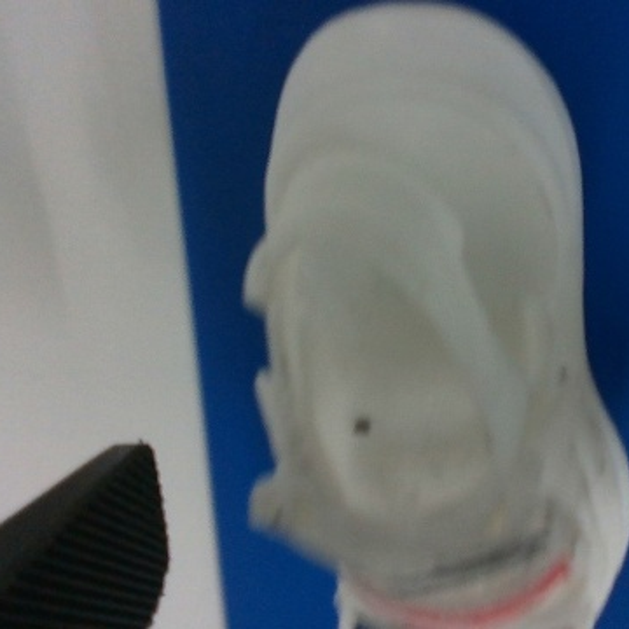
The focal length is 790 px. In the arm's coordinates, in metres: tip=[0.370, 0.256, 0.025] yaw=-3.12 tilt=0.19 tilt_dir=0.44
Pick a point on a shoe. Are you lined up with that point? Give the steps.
Shoe: pixel (432, 332)
Where the gripper would land: (460, 483)
Offset right in the image ≈ -0.006 m
Offset up in the image ≈ 0.024 m
Image right, in the arm's axes = (cos(yaw), sin(yaw)) = (cos(-3.12), sin(-3.12)) = (-1.000, -0.022)
Image up, in the arm's axes = (-sin(yaw), cos(yaw)) = (0.022, -1.000)
Move = offset right × image right + offset up × image up = -0.006 × (-1.000, -0.022) + 0.024 × (0.022, -1.000) = (0.007, -0.024) m
New position = tip + move = (0.370, 0.256) + (0.007, -0.024) = (0.377, 0.232) m
Distance to move = √(0.007² + (-0.024)²) = 0.025 m
Lined up (within 0.02 m)? 0.025 ≥ 0.02, so no
